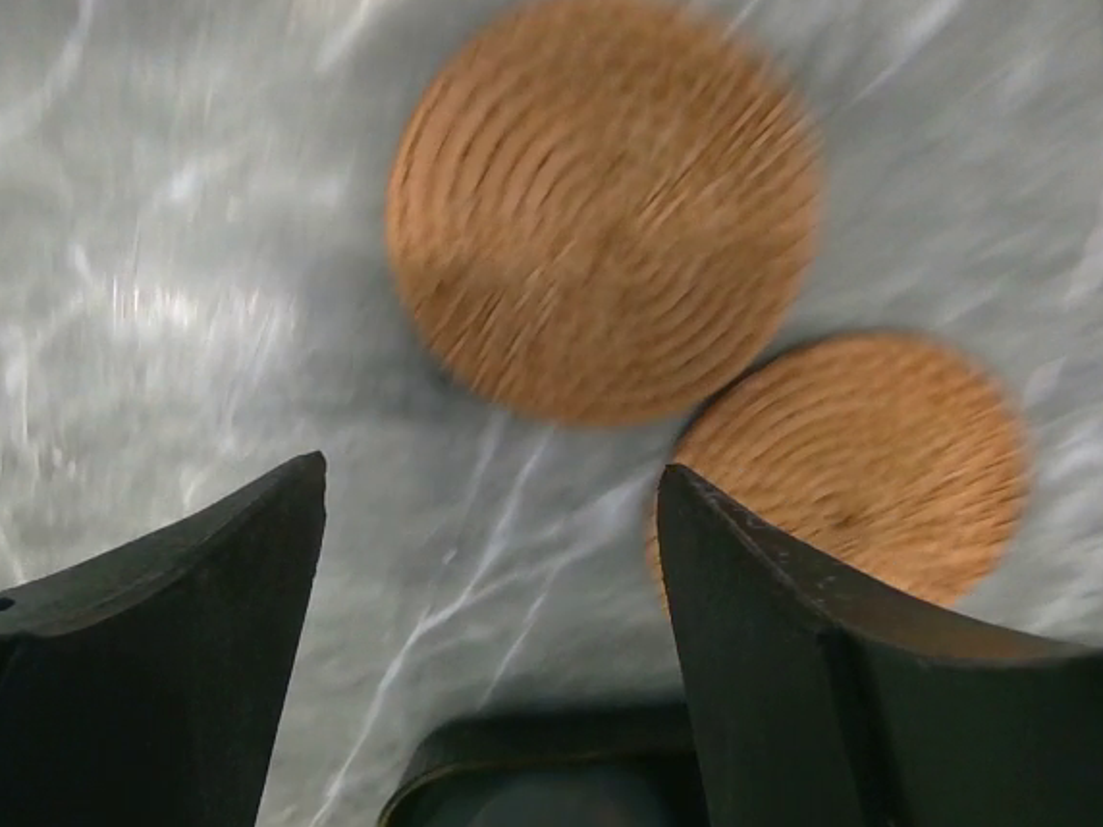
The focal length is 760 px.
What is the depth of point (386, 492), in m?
0.20
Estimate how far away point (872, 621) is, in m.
0.07
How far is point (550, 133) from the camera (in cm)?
16.1
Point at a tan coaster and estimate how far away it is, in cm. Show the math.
Location: (606, 178)
Endpoints: (509, 405), (692, 16)
Apparent size = sqrt((692 - 509)**2 + (405 - 16)**2) = 430 px
Physical size ~ 9.5 cm
Depth = focal length * physical size / apparent size = 760 * 9.5 / 430 = 16.8 cm
